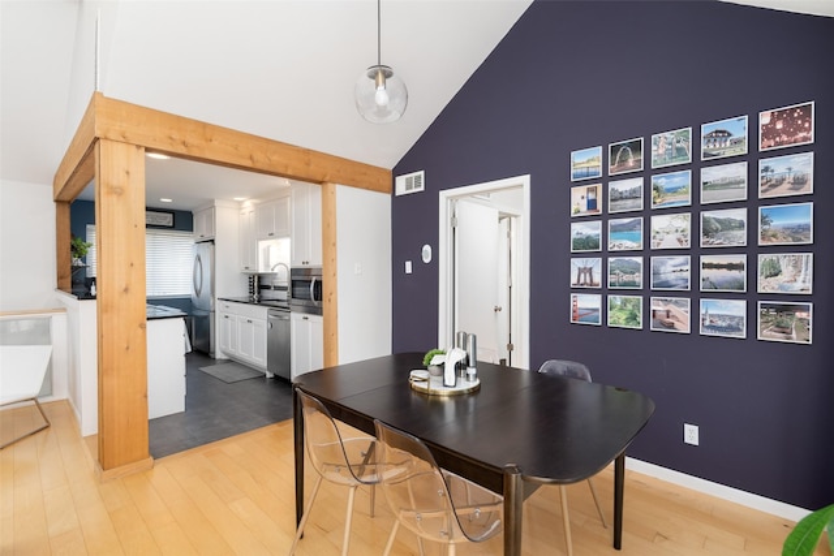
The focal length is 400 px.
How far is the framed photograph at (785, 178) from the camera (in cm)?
209.4
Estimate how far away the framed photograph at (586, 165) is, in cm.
281.1
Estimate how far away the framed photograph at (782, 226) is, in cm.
209.6
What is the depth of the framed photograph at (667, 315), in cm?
247.9
